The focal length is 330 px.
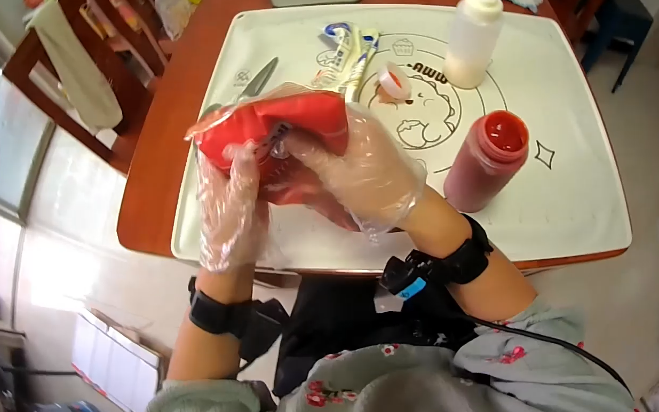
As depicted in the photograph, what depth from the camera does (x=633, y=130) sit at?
1.30m

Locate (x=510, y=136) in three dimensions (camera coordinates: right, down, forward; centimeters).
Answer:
(17.5, -6.4, 27.9)

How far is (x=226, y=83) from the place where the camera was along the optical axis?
20.46 inches

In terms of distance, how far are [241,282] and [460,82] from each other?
16.59 inches

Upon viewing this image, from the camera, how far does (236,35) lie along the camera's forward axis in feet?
1.83

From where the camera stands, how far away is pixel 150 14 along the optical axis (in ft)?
3.38

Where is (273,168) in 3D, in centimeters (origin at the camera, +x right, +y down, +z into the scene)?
(-4.4, -2.9, 25.2)

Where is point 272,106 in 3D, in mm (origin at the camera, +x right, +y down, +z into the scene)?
(-37, -62, 200)

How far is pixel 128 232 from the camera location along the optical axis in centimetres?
45.5

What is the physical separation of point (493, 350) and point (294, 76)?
1.592 ft

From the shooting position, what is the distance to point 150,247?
0.45m

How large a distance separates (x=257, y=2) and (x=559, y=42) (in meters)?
0.65

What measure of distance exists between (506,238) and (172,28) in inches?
49.39

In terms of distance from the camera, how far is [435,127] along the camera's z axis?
0.45m

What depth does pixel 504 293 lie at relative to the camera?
0.915 feet

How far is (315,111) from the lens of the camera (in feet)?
0.63

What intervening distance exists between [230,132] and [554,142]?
0.47 meters

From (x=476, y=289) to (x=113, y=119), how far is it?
105.0 cm
